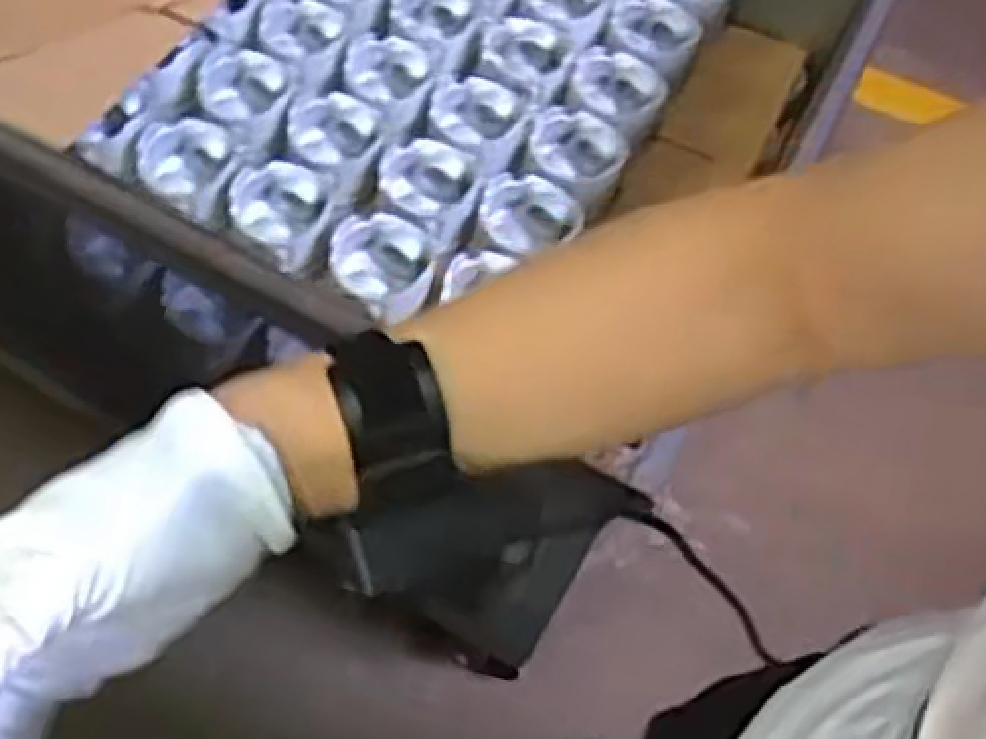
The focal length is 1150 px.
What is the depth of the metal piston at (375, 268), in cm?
101.3
